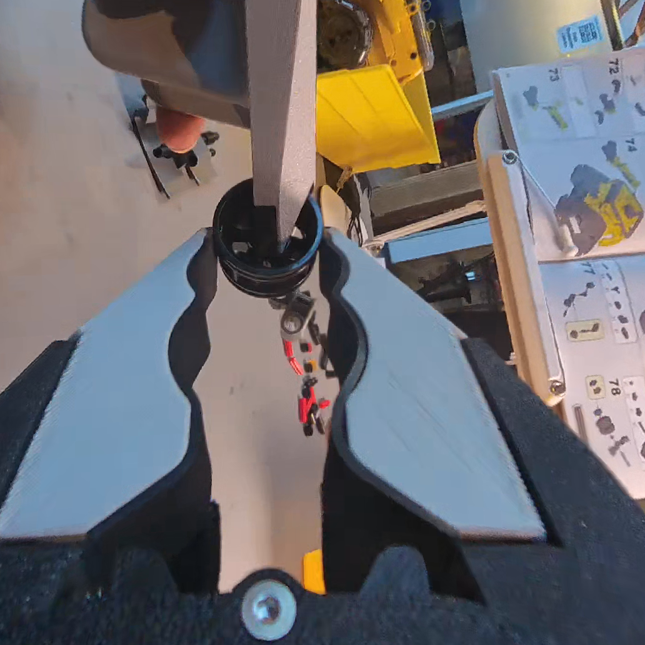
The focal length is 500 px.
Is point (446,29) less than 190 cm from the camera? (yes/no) no
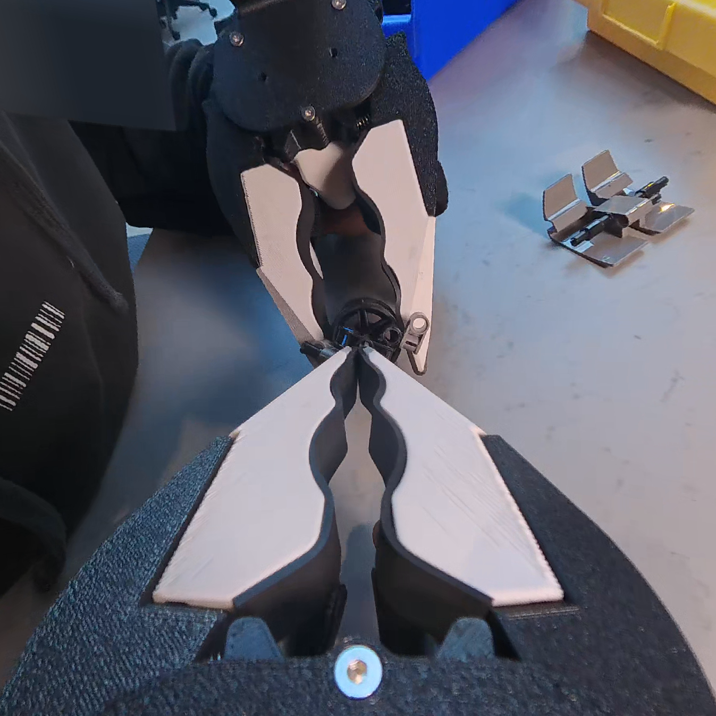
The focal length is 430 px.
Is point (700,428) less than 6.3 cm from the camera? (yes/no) no
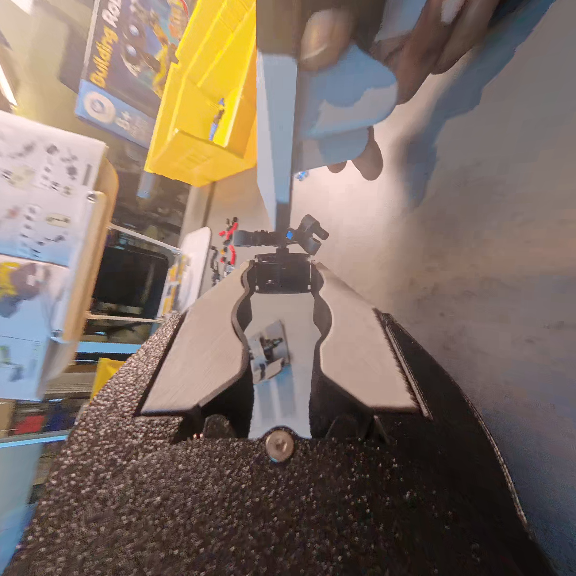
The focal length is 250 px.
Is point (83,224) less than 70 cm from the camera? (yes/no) yes
